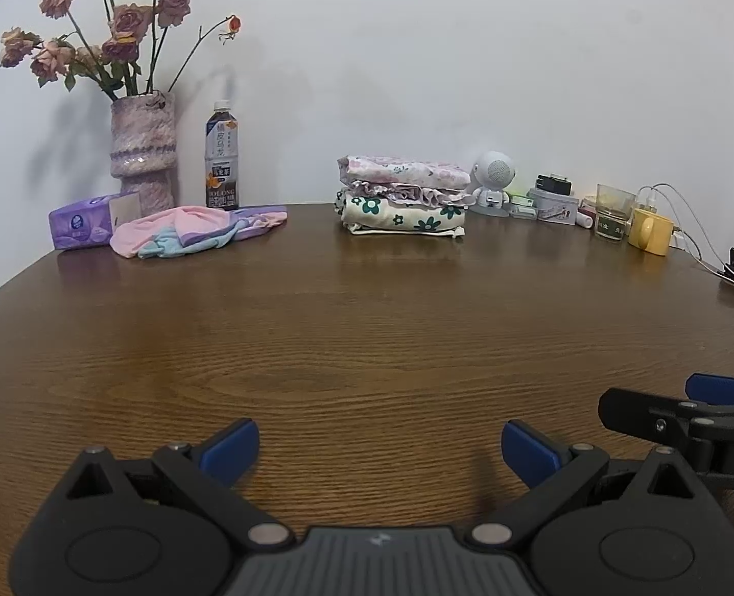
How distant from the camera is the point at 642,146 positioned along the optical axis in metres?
0.758

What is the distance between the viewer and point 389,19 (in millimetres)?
617

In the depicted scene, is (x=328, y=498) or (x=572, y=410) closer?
(x=328, y=498)

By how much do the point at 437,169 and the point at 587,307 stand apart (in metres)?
0.283

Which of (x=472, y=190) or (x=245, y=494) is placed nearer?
(x=245, y=494)

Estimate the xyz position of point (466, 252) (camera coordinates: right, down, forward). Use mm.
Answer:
(125, -60, 470)

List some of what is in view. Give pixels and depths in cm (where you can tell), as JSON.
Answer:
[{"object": "brown wooden table", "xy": [372, 332], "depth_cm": 27.2}, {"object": "purple tissue pack", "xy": [83, 221], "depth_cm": 45.8}, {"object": "tin", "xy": [555, 209], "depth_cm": 73.8}, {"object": "yellow mug", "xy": [649, 230], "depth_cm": 59.3}, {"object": "drink bottle", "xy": [222, 158], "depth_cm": 62.9}, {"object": "glass", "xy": [613, 212]}]

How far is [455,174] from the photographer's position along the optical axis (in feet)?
1.662

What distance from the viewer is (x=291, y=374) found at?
221 mm

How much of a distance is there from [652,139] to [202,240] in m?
1.089

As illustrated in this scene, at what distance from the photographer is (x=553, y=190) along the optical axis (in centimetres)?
74.3

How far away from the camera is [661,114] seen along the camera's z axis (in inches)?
28.31

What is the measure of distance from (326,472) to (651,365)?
26.2 cm

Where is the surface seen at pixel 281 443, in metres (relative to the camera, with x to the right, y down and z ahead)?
(-0.041, 0.069, 0.168)

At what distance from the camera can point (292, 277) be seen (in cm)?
36.6

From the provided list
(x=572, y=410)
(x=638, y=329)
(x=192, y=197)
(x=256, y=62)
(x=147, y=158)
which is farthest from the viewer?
(x=192, y=197)

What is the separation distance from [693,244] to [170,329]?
116.5 centimetres

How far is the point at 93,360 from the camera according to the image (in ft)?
0.719
